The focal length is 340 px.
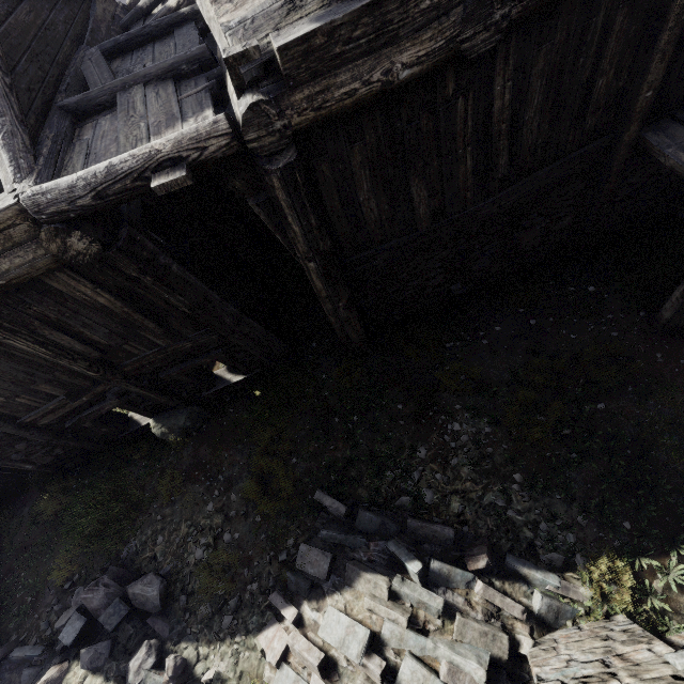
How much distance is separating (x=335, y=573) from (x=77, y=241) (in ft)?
19.0

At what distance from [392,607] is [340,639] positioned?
79 cm

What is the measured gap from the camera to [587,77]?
4344mm

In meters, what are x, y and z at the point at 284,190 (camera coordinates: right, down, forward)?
(-0.70, -1.86, 4.20)

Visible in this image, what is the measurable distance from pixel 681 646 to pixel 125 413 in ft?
34.1

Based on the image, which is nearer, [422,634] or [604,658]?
[604,658]

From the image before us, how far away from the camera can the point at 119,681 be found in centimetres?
531

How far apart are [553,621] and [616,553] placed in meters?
1.28

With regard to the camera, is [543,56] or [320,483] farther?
[320,483]

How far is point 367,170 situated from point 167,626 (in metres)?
7.89

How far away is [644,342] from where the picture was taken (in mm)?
5977

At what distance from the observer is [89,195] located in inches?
150

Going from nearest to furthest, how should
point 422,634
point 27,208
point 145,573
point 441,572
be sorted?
point 27,208, point 422,634, point 441,572, point 145,573

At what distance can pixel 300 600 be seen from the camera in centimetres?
526

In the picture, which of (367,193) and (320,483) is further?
(320,483)

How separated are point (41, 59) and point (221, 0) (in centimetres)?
362

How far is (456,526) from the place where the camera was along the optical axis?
5.32m

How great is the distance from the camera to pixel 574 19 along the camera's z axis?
3816 millimetres

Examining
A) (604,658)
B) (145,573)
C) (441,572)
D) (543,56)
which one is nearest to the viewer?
(604,658)

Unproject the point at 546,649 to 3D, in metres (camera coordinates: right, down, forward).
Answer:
(2.37, 3.56, 3.96)

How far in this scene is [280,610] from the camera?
17.1 ft

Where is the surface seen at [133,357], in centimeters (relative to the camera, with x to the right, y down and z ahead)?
(-380, 28, 621)

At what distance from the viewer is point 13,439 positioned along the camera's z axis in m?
7.09
